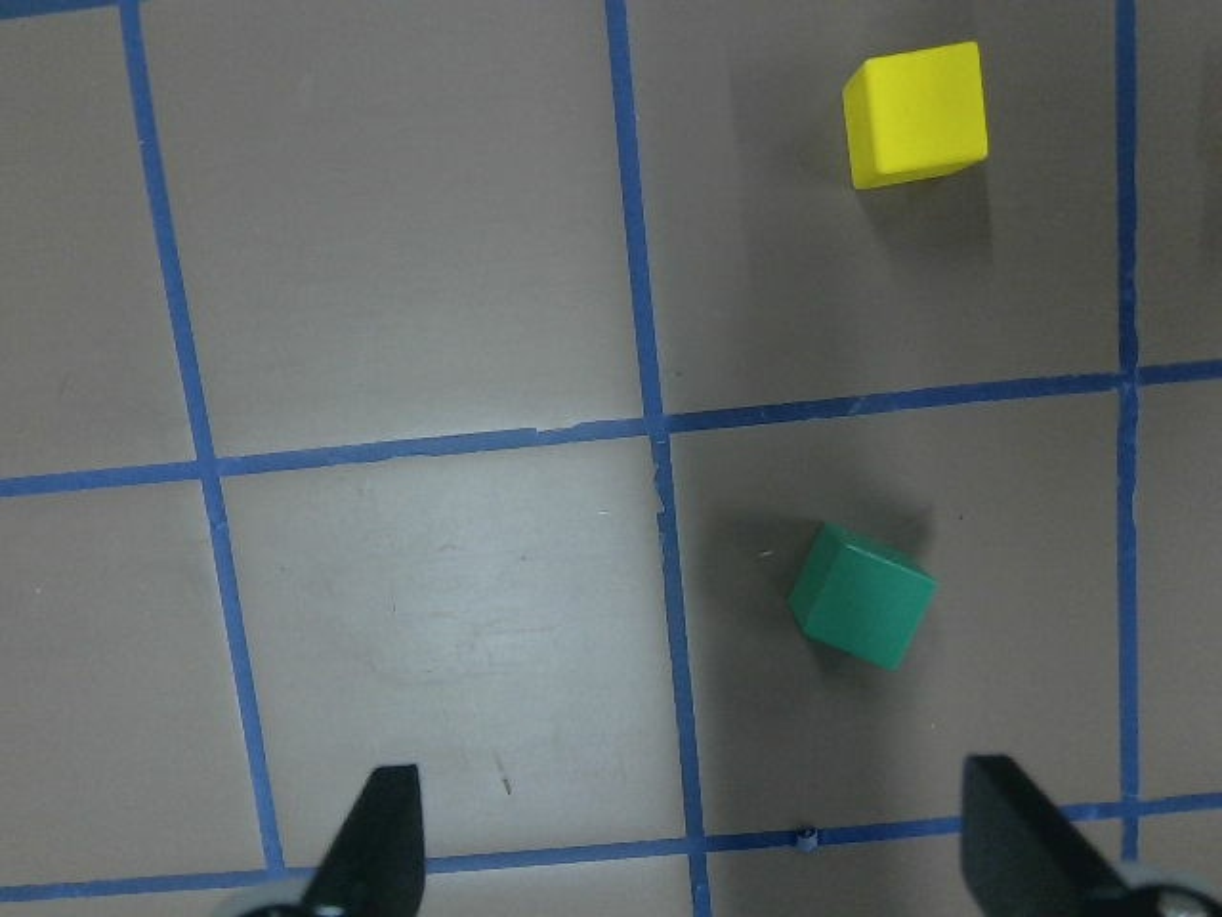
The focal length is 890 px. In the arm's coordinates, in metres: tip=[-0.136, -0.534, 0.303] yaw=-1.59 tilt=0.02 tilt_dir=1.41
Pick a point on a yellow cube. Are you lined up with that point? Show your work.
Yellow cube: at (913, 104)
Spot straight below the gripper: (655, 506)
Offset right in the picture ≈ 0.114 m
Offset up in the picture ≈ 0.184 m
Picture right, in the arm's axes = (cos(yaw), sin(yaw)) = (cos(-1.59), sin(-1.59)) = (-0.019, -1.000)
Picture up, in the arm's axes = (-sin(yaw), cos(yaw)) = (1.000, -0.019)
Move = offset right · picture right + offset up · picture up = 0.114 · (-0.019, -1.000) + 0.184 · (1.000, -0.019) = (0.182, -0.117) m
New position = tip + move = (-0.136, -0.534) + (0.182, -0.117) = (0.046, -0.651) m
Distance to move = √(0.182² + (-0.117)²) = 0.216 m
Lined up (within 0.02 m)? 0.216 ≥ 0.02, so no
